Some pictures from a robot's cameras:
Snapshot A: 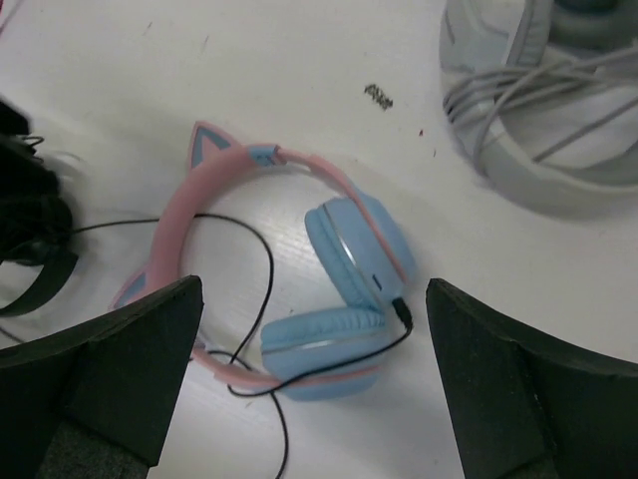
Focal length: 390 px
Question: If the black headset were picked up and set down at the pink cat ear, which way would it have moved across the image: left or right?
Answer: Right

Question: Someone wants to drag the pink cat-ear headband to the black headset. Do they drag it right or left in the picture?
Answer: Left

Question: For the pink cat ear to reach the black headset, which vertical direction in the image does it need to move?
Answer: Down

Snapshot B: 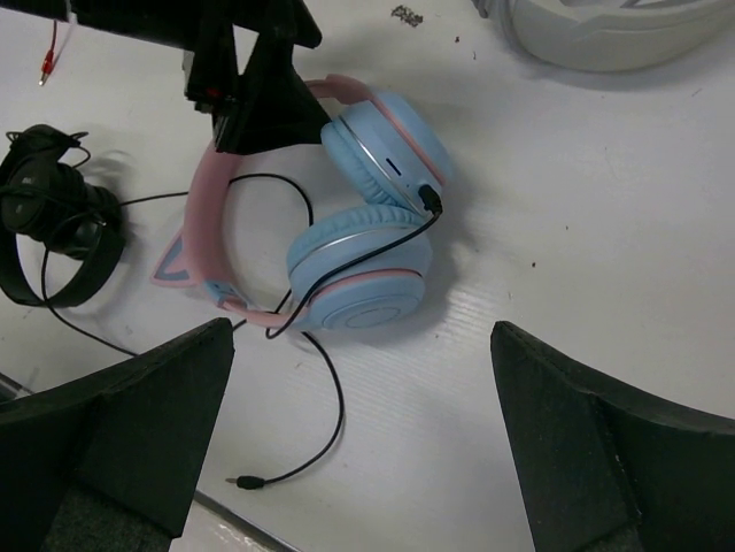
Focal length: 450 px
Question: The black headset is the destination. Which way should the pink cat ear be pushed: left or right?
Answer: Left

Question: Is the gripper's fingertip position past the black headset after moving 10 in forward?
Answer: Yes

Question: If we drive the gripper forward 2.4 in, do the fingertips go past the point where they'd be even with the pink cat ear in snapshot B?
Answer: No

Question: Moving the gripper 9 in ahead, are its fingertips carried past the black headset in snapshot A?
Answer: Yes

